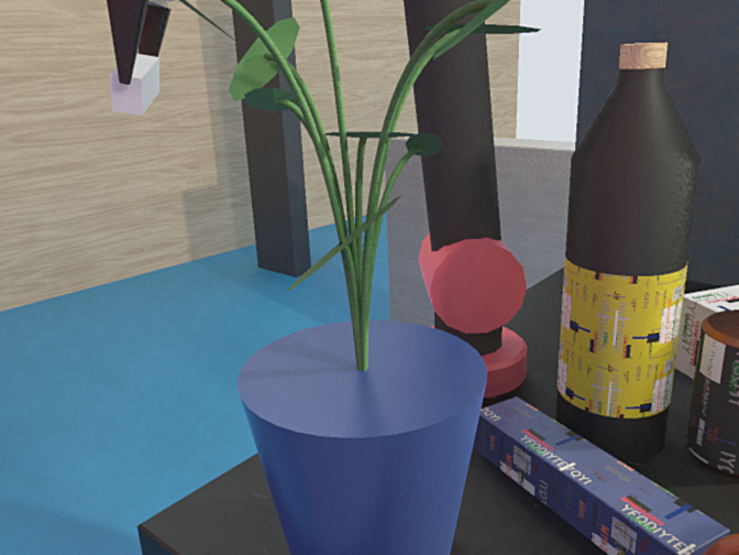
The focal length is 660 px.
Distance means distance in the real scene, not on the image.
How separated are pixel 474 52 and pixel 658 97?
0.513 ft

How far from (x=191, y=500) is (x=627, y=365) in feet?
1.125

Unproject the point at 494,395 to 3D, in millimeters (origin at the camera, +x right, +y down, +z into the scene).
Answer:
(117, 111, 619)

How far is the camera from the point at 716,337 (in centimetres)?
48.2

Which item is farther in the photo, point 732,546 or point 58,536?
point 58,536

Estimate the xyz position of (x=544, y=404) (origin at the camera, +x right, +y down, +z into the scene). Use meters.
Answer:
(0.161, 0.117, 0.608)

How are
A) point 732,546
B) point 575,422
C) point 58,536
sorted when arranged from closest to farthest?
point 732,546, point 575,422, point 58,536

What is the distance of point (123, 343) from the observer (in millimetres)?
2795

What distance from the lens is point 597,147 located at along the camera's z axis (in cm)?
46.5

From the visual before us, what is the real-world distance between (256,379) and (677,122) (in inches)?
13.05

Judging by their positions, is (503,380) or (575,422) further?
(503,380)

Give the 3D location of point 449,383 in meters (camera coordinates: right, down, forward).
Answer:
(0.046, 0.061, 0.377)

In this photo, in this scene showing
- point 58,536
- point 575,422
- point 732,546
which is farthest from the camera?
point 58,536

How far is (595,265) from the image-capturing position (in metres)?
0.483

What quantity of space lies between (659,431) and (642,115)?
9.67 inches

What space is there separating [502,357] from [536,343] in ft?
0.401

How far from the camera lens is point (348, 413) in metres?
0.351

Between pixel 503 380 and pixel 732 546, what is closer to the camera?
pixel 732 546

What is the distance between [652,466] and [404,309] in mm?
1942

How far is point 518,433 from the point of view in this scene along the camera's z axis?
0.500 meters

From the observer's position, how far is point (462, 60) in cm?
54.1

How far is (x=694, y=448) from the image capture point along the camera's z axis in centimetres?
51.9

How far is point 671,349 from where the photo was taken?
0.500 meters
